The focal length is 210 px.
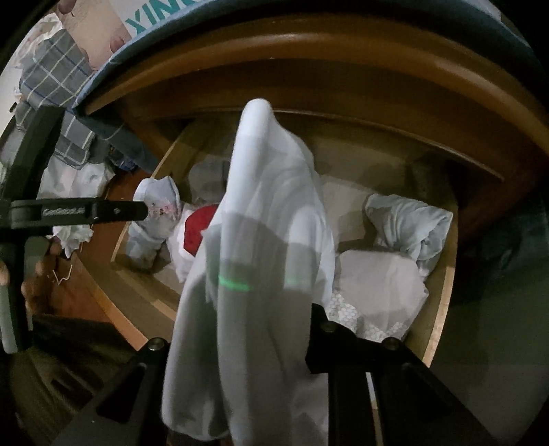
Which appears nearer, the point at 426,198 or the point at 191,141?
the point at 426,198

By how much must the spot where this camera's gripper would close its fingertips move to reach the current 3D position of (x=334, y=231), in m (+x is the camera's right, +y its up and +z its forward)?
(0.067, 0.037, 0.095)

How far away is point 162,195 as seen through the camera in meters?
0.22

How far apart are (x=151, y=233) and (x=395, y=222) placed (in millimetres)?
265

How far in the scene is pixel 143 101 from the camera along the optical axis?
16.1cm

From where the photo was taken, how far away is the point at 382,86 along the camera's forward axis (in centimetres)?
7.7

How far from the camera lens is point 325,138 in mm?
264

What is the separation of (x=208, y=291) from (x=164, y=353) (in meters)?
0.04

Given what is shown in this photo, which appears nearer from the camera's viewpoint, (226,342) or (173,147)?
(226,342)

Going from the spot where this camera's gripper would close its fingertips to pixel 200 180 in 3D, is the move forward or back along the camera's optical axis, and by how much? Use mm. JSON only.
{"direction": "forward", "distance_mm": 87}

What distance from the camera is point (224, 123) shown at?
0.31m

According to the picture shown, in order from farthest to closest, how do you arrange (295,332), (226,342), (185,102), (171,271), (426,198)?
(171,271), (426,198), (185,102), (295,332), (226,342)

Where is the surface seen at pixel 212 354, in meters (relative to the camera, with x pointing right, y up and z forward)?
(-0.023, -0.049, 0.071)

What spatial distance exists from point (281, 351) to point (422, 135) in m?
0.14

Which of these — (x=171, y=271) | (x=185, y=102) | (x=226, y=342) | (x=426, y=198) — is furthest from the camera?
(x=171, y=271)

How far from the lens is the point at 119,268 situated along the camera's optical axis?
0.22 metres

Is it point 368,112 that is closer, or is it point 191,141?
point 368,112

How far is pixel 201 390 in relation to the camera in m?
0.06

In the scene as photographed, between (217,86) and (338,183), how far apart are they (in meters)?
0.18

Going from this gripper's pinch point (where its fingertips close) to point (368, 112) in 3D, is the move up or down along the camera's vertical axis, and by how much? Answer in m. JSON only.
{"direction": "up", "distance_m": 0.106}

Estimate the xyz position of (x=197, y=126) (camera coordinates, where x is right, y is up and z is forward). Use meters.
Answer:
(-0.117, 0.167, 0.290)

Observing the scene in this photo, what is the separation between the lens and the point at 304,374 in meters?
0.07

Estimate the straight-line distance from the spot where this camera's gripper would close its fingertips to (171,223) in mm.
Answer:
161

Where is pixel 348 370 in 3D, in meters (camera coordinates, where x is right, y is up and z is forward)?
(0.026, -0.048, 0.058)

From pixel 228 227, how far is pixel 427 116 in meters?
0.12

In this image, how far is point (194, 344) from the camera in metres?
0.07

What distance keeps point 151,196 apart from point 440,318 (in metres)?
0.31
